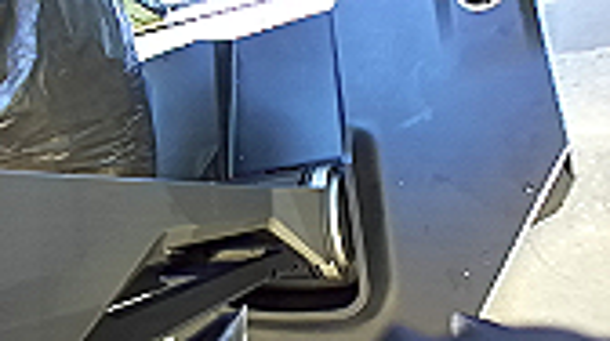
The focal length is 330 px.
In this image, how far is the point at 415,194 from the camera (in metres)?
0.377

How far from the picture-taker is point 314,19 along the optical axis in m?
0.494

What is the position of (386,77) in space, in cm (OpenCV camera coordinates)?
(10.4, -11.7, 41.2)

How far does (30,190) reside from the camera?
117 mm

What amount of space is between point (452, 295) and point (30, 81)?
428 millimetres

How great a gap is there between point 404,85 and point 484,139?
11.1 centimetres

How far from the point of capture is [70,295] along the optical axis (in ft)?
0.417

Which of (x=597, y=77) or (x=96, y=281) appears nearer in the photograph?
(x=96, y=281)

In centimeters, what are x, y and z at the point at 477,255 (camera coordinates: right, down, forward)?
(18.6, 9.2, 35.1)

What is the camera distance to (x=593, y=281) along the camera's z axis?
553 millimetres

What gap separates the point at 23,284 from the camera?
11.3 centimetres

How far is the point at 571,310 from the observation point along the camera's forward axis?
1.829ft

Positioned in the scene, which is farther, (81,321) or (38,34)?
(38,34)

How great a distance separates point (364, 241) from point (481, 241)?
12.3 cm

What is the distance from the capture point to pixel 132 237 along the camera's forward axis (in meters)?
0.153

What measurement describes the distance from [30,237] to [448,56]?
1.366ft

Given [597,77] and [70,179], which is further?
[597,77]

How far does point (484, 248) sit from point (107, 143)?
389mm

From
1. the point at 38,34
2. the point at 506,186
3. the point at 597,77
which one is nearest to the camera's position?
the point at 38,34

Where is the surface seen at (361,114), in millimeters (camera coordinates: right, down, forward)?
(72, -71, 414)

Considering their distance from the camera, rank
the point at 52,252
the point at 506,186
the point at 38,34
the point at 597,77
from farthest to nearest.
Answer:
the point at 597,77
the point at 506,186
the point at 38,34
the point at 52,252

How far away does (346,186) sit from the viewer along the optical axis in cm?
37.0

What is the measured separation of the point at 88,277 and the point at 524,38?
44.7 cm
